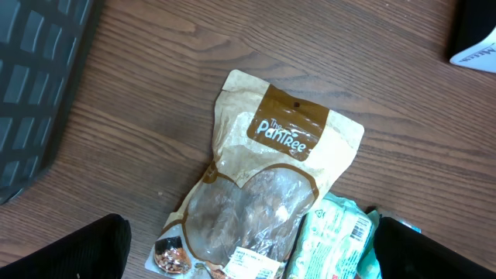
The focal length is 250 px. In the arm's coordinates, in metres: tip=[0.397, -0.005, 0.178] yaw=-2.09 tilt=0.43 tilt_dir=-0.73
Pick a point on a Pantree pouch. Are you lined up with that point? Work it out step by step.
Pantree pouch: pixel (287, 142)
Going straight down, the gripper lands at: (233, 169)
Error right in the picture ≈ 0.055 m
Error up in the picture ≈ 0.025 m
Picture right, in the arm's axes = (cos(yaw), sin(yaw)) = (cos(-2.09), sin(-2.09)) = (-0.496, -0.868)
Picture up, in the arm's axes = (-sin(yaw), cos(yaw)) = (0.868, -0.496)
Move = error right × picture right + error up × picture up = 0.055 × (-0.496, -0.868) + 0.025 × (0.868, -0.496) = (-0.006, -0.060) m
New position = tip + move = (0.397, -0.005) + (-0.006, -0.060) = (0.391, -0.065) m
Length of the move = √((-0.006)² + (-0.060)²) = 0.060 m
Lined up (within 0.02 m)? 0.060 ≥ 0.02, so no
